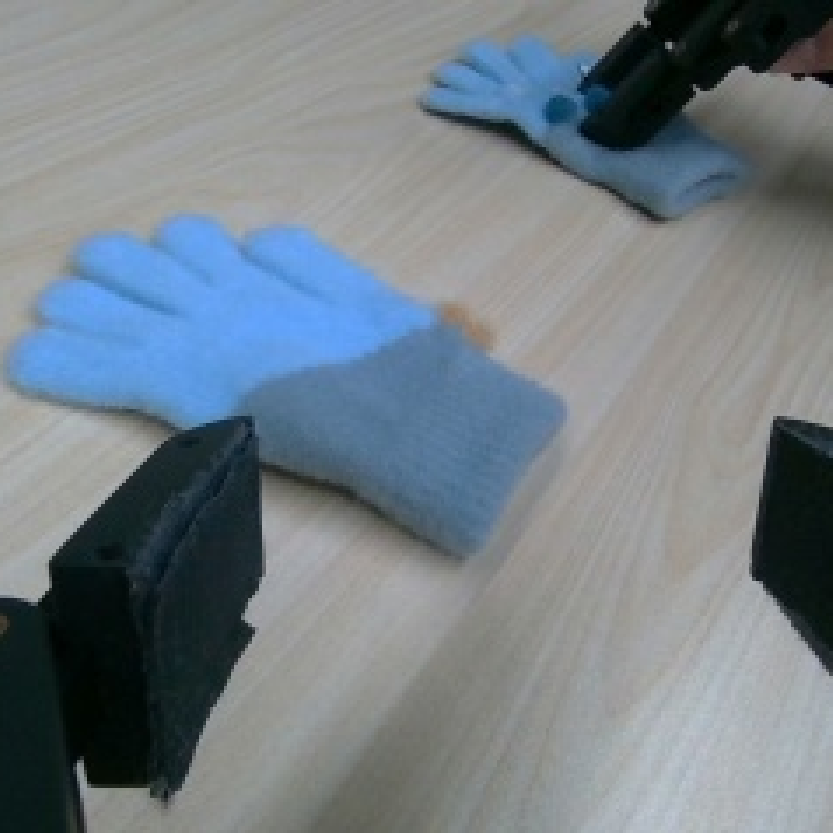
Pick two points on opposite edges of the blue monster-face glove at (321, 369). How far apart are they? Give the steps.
Physical size ≈ 13.1 cm
Opposite edges: (75, 277), (537, 451)
Size in the image = √((537 − 75)² + (451 − 277)²) = 494 px
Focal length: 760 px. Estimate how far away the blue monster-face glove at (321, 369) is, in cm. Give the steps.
Depth = focal length × physical size ÷ size in the image = 760 × 13.1 ÷ 494 = 20.2 cm
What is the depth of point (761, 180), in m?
0.329
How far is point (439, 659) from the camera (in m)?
0.162
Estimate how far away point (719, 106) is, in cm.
36.7
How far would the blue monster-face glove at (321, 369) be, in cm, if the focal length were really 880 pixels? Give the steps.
Depth = focal length × physical size ÷ size in the image = 880 × 13.1 ÷ 494 = 23.3 cm
